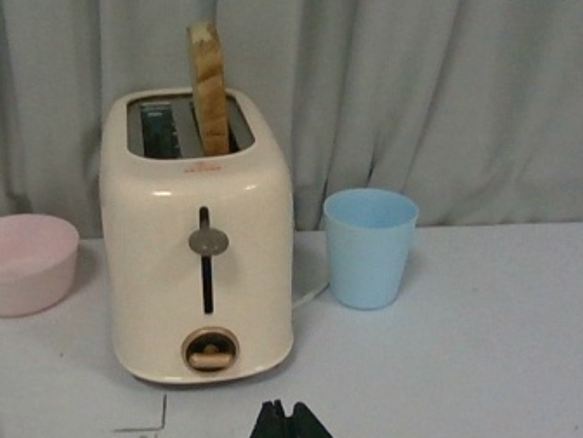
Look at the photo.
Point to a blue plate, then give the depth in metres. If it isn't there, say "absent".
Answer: absent
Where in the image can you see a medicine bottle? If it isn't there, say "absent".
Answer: absent
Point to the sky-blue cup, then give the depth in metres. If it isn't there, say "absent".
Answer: [370, 247], 0.536 m
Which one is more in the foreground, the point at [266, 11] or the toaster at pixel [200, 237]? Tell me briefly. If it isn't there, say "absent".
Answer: The toaster at pixel [200, 237] is the nearer one.
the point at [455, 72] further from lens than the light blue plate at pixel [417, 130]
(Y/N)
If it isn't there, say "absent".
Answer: absent
